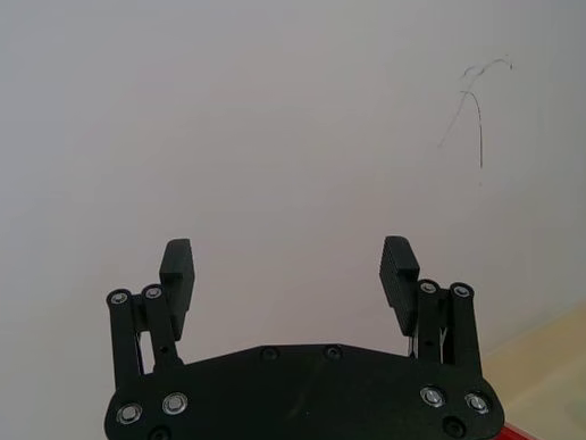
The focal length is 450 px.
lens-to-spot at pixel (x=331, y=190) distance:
52.2cm
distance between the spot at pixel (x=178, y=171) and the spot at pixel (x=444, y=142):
35.5cm
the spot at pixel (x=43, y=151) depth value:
38.4cm
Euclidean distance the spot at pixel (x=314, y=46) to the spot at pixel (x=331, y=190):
16.3cm
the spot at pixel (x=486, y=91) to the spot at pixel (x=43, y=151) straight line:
55.7cm
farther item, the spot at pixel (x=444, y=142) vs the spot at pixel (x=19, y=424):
the spot at pixel (x=444, y=142)
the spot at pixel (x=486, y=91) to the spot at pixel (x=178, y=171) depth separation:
18.4cm
